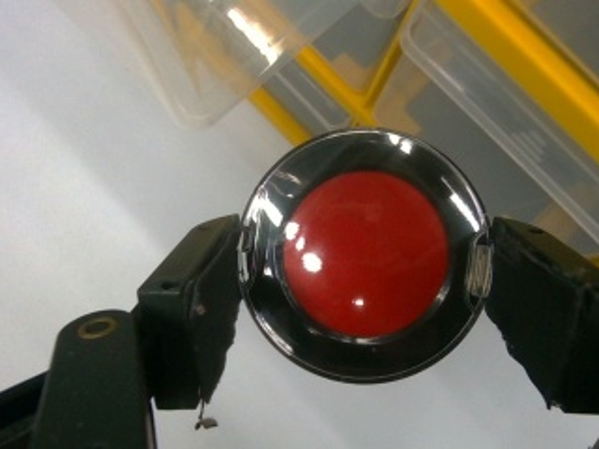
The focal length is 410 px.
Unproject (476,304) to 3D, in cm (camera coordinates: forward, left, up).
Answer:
(8.1, -3.6, -1.6)

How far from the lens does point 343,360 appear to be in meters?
0.082

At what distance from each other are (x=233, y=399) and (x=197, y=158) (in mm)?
182

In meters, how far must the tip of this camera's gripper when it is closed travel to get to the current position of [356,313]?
0.032

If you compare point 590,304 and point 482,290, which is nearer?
point 590,304

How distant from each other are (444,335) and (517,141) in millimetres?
83

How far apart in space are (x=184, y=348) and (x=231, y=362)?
0.807 feet

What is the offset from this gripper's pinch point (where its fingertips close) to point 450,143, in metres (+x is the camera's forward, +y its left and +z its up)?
(0.067, -0.052, 0.043)

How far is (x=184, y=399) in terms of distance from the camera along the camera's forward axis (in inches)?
2.64

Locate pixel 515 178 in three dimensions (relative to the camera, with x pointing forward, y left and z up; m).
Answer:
(0.164, -0.090, 0.019)

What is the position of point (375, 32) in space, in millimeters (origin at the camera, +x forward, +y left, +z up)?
(167, -32, 80)

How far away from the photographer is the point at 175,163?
320 mm

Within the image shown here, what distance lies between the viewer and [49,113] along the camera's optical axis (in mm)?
320

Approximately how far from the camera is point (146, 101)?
328 mm

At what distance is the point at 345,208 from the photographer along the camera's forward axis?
85 millimetres

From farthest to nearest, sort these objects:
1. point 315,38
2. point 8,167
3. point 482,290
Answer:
point 8,167, point 315,38, point 482,290

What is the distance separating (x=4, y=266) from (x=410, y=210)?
1.033ft

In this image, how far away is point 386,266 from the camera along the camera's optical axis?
83 mm

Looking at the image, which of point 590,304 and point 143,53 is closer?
point 590,304

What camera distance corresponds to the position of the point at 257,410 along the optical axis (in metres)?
0.292

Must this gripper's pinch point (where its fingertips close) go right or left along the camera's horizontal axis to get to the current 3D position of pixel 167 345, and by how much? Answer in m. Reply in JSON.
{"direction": "left", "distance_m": 0.036}

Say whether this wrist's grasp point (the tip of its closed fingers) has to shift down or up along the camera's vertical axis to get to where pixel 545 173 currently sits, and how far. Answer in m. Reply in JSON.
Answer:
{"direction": "up", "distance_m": 0.023}

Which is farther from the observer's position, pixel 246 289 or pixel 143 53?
pixel 143 53

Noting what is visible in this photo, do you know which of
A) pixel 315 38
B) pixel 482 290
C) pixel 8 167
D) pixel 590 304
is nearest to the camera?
pixel 590 304

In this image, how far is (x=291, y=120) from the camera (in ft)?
1.007

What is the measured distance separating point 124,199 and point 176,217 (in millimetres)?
41

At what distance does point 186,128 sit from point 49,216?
0.118 meters
